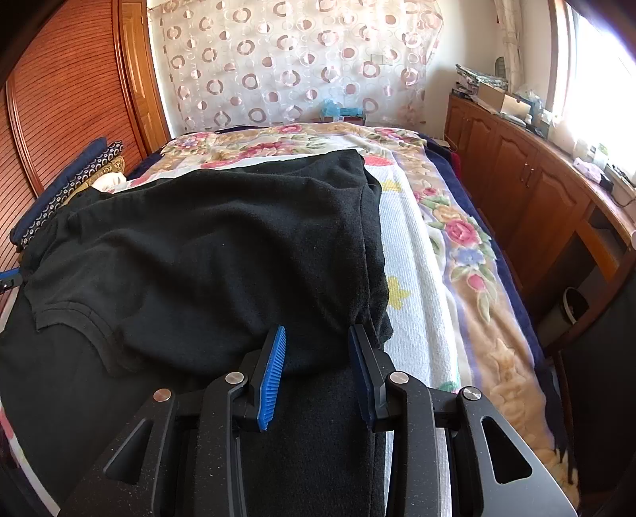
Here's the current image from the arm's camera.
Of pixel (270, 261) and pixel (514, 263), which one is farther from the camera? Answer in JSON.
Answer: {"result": "pixel (514, 263)"}
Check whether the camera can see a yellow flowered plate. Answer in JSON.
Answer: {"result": false}
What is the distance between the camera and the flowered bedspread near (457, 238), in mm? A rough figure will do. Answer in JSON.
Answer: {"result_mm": 552}
